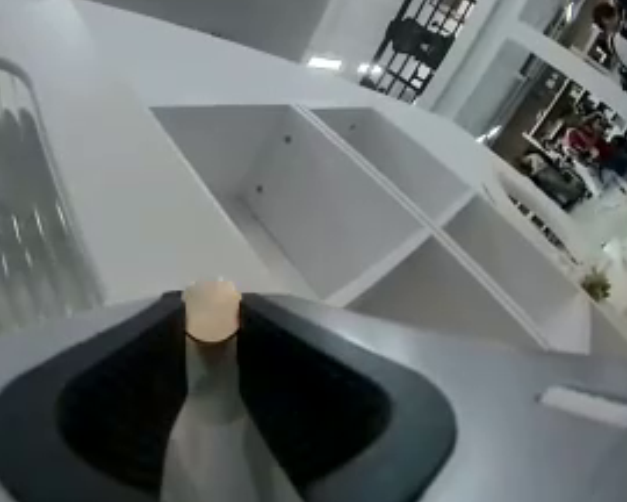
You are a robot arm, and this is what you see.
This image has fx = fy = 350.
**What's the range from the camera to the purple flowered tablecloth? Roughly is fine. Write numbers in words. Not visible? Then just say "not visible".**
not visible

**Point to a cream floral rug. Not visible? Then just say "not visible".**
not visible

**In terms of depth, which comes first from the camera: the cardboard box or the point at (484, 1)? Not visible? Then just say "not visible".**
not visible

